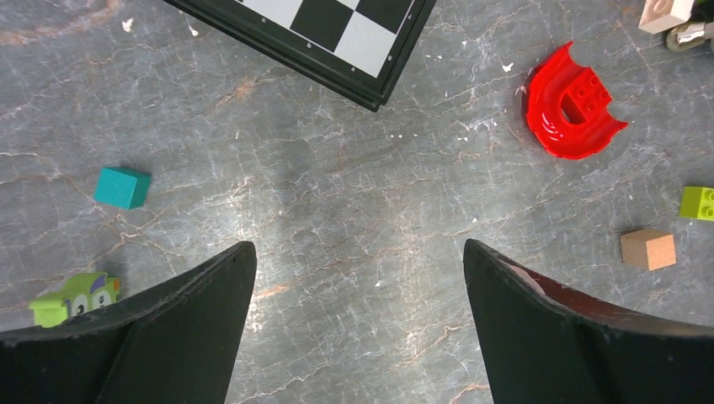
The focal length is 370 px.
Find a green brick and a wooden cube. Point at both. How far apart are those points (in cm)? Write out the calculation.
Green brick: pixel (122, 184), depth ≈ 26.2 cm
Wooden cube: pixel (646, 244), depth ≈ 33.5 cm
Offset in the image plane ≈ 44.1 cm
Depth offset = 33.5 - 26.2 = 7.3 cm
Total distance = √(offset in the image plane² + depth offset²) = √(44.1² + 7.3²) = 44.7 cm
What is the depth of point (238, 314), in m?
0.126
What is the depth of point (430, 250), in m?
0.331
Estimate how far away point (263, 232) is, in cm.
30.6
